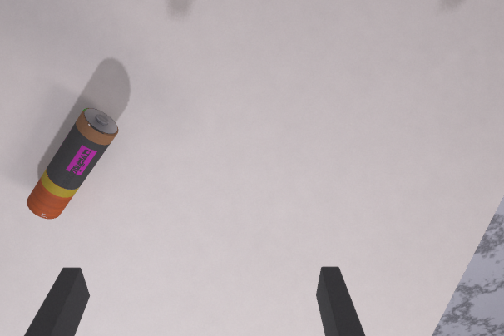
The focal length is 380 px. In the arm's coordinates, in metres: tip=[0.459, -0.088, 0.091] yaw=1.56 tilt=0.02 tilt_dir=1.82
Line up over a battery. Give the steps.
Battery: pixel (73, 163)
Where the gripper would land: (208, 189)
Offset right in the image ≈ -0.049 m
Offset up in the image ≈ 0.021 m
Image right, in the arm's axes = (cos(yaw), sin(yaw)) = (cos(1.56), sin(1.56)) = (0.011, 1.000)
Image up, in the arm's axes = (-sin(yaw), cos(yaw)) = (-1.000, 0.011)
Move = offset right * image right + offset up * image up = -0.049 * (0.011, 1.000) + 0.021 * (-1.000, 0.011) = (-0.022, -0.049) m
Target = tip + move = (0.459, -0.088) + (-0.022, -0.049) = (0.437, -0.137) m
Length of the move = sqrt((-0.022)^2 + (-0.049)^2) = 0.054 m
Lined up before moving (within 0.02 m)? 0.054 >= 0.02, so no
